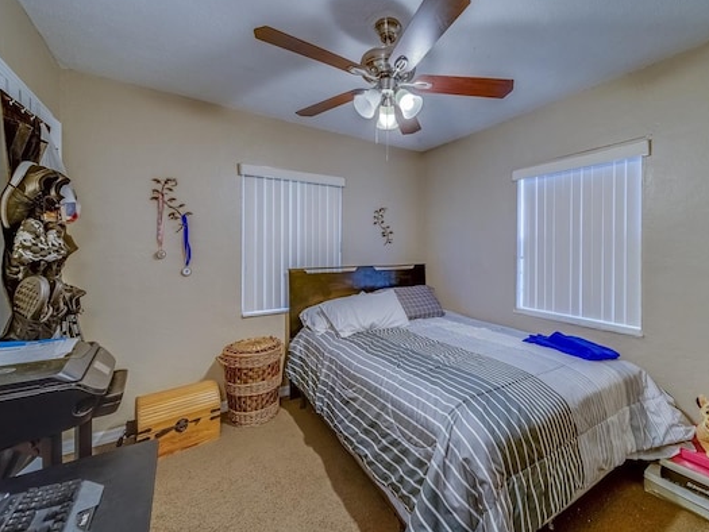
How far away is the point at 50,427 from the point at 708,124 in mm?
3114

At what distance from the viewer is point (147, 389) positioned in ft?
8.06

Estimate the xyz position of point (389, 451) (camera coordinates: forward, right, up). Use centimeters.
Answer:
(149, 18, -86)

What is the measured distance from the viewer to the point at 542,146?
2.39m

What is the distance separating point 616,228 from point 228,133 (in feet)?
9.76

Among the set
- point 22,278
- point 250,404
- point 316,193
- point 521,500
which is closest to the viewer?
point 521,500

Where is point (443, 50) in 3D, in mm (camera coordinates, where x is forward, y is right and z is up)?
(1740, 517, 1227)

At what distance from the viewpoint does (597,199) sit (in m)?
2.09

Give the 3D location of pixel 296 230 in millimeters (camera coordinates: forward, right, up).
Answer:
(2988, -510, 334)

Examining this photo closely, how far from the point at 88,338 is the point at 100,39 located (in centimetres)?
181

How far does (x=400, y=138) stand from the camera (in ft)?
10.6

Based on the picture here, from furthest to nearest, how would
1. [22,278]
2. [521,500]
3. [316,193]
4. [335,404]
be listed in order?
[316,193]
[335,404]
[22,278]
[521,500]

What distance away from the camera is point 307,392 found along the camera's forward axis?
2.39 m

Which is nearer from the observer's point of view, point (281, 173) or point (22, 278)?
point (22, 278)

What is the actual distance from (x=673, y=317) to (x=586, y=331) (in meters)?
0.51

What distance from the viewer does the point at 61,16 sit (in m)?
1.69

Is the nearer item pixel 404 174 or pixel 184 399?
pixel 184 399

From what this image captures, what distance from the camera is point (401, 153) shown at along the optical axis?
352cm

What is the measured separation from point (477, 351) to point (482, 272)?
119cm

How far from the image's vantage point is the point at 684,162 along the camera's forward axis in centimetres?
167

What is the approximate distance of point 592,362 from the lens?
5.63 ft

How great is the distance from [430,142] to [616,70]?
167 centimetres

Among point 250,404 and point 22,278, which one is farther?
point 250,404
